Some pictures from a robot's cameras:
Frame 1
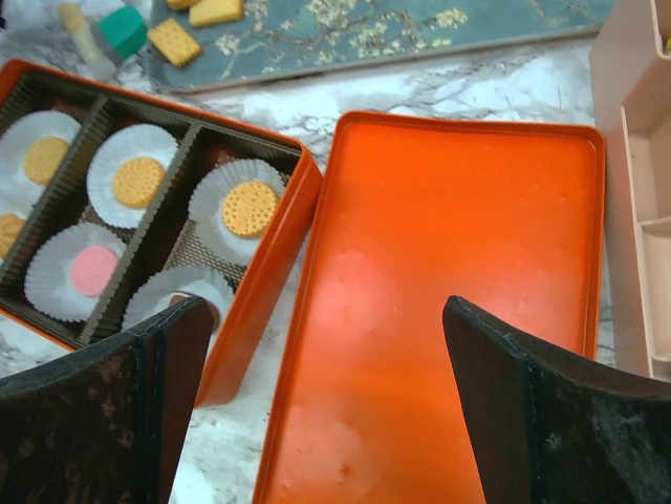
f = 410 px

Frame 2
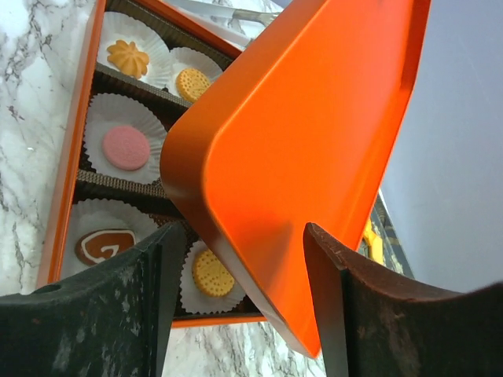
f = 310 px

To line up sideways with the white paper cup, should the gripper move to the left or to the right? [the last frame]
Left
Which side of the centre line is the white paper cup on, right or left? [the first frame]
Left
